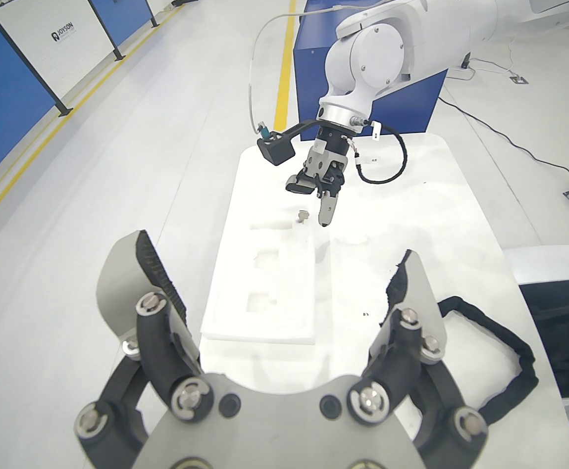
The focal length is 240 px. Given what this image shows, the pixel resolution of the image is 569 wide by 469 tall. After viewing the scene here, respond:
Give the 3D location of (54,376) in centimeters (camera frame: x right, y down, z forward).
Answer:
(-106.4, 65.4, 98.1)

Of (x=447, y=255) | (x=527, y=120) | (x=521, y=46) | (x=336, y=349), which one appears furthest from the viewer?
(x=521, y=46)

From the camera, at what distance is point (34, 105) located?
7.389ft

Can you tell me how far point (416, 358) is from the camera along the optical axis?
2.81 inches

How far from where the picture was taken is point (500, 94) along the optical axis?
5.759 ft

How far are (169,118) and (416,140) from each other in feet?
7.030

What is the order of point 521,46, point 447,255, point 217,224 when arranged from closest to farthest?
point 447,255
point 217,224
point 521,46

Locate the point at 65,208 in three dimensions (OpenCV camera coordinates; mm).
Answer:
(-1584, -190, 1622)

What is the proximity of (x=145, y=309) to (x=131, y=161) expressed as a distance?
2170mm

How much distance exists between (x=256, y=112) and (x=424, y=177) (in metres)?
1.726

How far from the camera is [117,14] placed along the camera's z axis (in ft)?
10.301

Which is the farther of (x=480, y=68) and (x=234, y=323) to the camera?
(x=480, y=68)

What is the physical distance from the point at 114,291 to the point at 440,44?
46.2 cm

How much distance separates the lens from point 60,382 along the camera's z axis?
963 mm

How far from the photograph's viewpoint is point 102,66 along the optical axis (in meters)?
3.076

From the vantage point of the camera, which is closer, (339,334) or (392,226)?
(339,334)

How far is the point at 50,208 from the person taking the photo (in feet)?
5.398

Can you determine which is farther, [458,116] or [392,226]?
[458,116]

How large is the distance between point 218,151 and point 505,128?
2008 mm

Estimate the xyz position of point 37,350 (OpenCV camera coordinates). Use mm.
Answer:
(-1229, 575, 1055)

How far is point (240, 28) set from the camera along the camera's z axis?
10.347ft

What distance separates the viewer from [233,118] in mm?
1950

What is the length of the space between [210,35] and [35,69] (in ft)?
6.947
